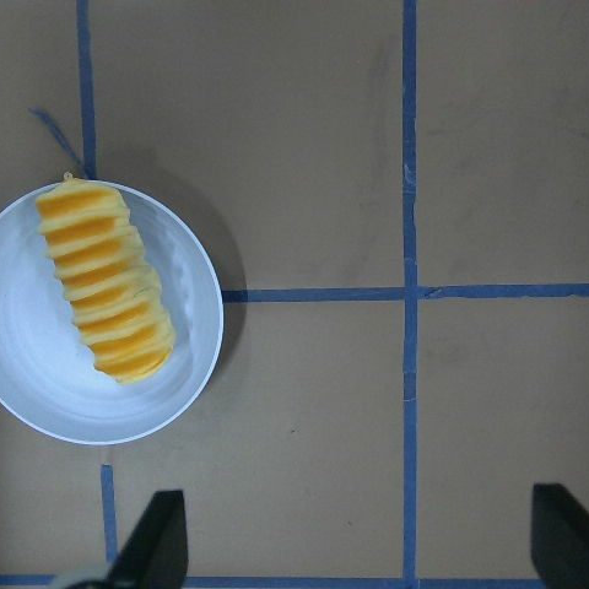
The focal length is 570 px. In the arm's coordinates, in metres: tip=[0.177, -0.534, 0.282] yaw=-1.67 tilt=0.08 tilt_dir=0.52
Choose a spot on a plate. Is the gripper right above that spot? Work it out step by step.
Plate: pixel (31, 358)
Where the gripper would land: (346, 350)
Gap right in the image ≈ -0.251 m
Gap up in the image ≈ -0.003 m
Image right, in the arm's axes = (cos(yaw), sin(yaw)) = (cos(-1.67), sin(-1.67)) = (-0.099, -0.995)
Image up, in the arm's axes = (-sin(yaw), cos(yaw)) = (0.995, -0.099)
Move = gap right × image right + gap up × image up = -0.251 × (-0.099, -0.995) + (-0.003) × (0.995, -0.099) = (0.022, 0.250) m
Target = tip + move = (0.177, -0.534) + (0.022, 0.250) = (0.199, -0.284) m
Distance to move = √(0.022² + 0.250²) = 0.251 m
Lined up (within 0.02 m)? 0.251 ≥ 0.02, so no
